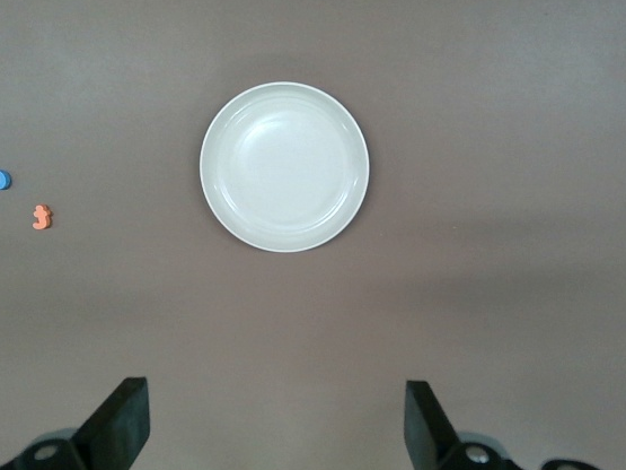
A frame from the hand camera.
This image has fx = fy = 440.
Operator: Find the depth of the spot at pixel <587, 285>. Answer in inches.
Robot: 22.5 in from the camera.
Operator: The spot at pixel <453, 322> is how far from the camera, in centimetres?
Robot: Maybe 58.2 cm.
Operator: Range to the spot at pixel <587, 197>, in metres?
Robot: 0.545 m or so.
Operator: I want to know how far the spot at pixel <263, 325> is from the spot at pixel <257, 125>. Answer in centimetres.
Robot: It comes to 25.9 cm.
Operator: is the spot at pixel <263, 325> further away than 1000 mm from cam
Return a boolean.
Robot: False
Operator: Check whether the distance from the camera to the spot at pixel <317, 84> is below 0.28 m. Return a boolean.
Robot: False
